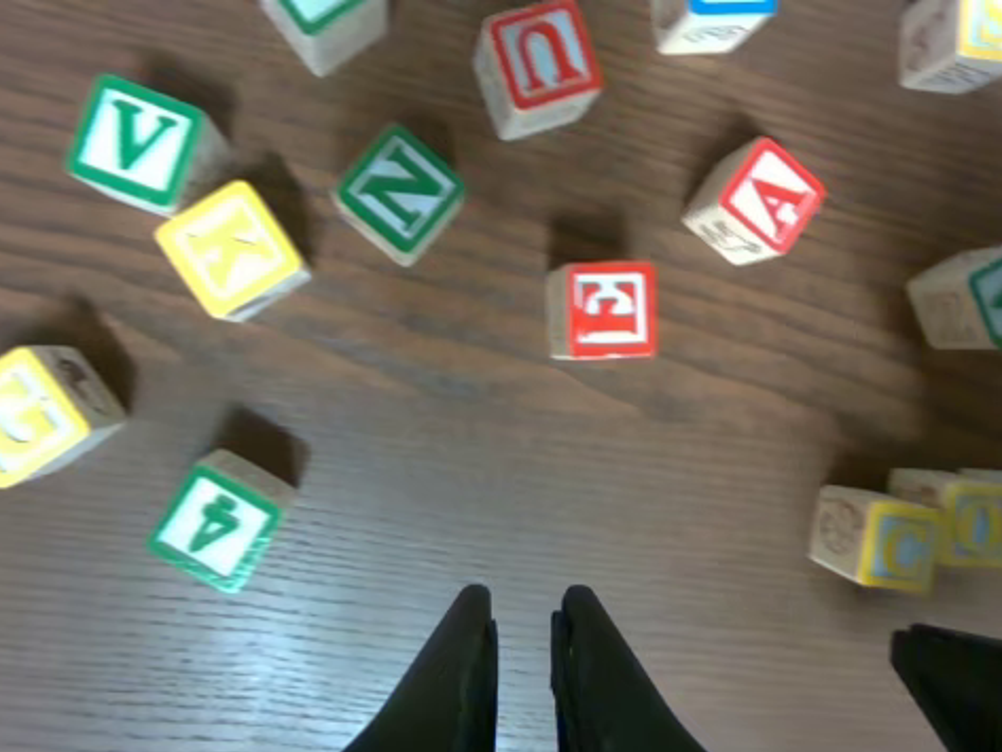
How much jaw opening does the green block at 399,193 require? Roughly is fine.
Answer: 3 cm.
